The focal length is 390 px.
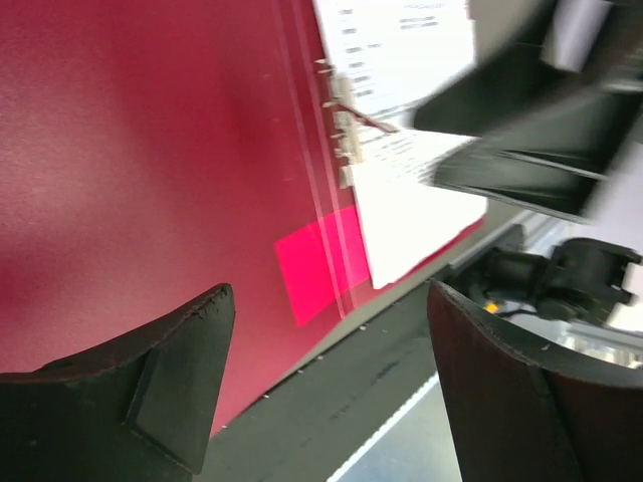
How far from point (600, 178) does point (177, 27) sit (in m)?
0.236

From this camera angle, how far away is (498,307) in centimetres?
50.2

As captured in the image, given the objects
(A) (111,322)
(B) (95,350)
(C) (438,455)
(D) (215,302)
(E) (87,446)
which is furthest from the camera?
(C) (438,455)

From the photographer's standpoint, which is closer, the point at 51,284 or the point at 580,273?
the point at 51,284

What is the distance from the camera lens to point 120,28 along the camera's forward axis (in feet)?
0.665

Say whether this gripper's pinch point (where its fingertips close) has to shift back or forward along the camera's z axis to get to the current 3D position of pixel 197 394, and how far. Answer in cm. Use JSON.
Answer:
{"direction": "back", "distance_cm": 4.1}

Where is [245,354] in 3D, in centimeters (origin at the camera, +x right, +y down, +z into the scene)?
(-5.7, 8.0, 27.5)

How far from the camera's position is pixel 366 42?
31.9 centimetres

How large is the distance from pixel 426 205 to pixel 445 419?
27.2 cm

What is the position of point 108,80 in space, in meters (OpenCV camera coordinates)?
(-0.114, -0.084, 0.202)

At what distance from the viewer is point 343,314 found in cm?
34.1

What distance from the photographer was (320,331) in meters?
0.321

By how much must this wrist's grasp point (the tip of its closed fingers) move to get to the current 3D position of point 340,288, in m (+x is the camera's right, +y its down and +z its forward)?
(0.011, 0.021, 0.187)

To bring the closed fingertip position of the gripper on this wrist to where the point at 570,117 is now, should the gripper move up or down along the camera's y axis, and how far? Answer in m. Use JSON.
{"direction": "up", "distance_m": 0.075}

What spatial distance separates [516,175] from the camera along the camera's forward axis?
0.631 feet

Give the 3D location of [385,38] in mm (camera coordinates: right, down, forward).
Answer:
(50, -174, 333)

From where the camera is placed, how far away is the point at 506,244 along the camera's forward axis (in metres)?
0.531

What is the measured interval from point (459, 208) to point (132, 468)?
1.378ft

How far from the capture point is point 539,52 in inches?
9.21

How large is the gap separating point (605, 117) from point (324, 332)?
23.5 centimetres

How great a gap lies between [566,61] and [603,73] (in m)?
0.083

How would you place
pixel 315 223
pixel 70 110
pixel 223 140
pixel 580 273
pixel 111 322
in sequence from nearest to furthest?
pixel 70 110
pixel 111 322
pixel 223 140
pixel 315 223
pixel 580 273

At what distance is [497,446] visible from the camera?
8.6cm

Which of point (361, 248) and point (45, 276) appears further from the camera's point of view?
point (361, 248)

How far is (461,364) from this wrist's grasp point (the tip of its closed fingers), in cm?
5.7

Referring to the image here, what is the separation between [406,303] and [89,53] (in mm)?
331
